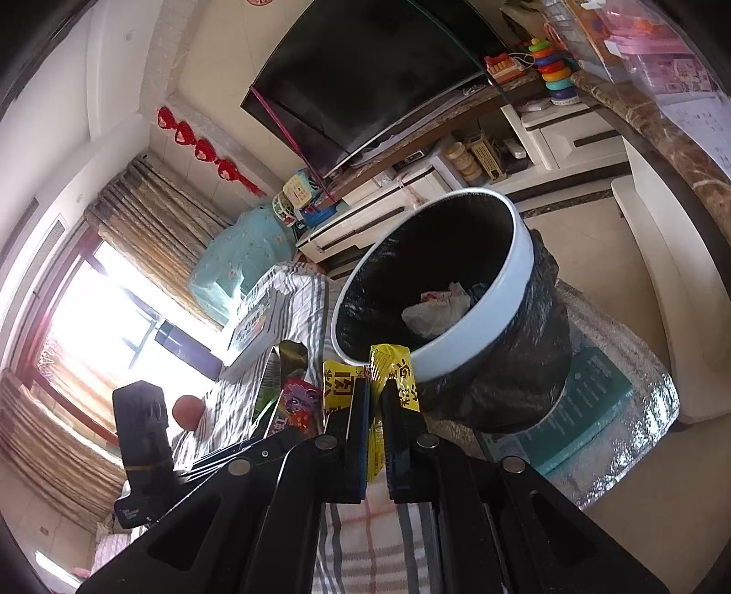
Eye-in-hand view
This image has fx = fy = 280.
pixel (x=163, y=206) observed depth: 78 inches
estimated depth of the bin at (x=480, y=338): 6 inches
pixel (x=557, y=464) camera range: 10 inches
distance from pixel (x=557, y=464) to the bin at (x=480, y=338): 9 inches
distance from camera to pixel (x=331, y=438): 3 inches
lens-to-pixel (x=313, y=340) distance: 13 inches
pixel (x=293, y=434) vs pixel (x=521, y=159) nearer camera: pixel (x=293, y=434)
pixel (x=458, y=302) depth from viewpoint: 12 inches
